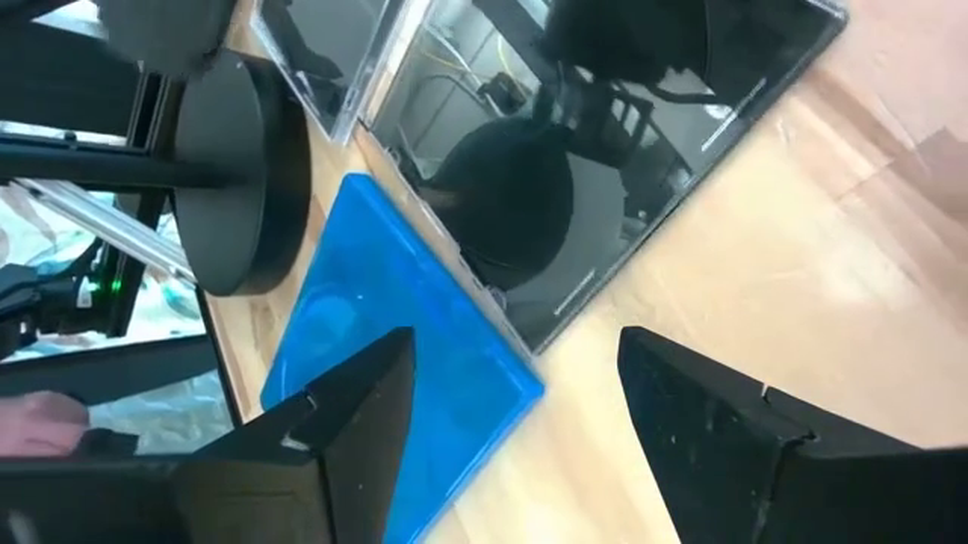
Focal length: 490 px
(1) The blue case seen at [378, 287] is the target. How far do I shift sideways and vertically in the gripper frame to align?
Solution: Left: 5.9 cm / down: 3.2 cm.
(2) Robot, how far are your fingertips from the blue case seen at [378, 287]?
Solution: Approx. 13.7 cm.
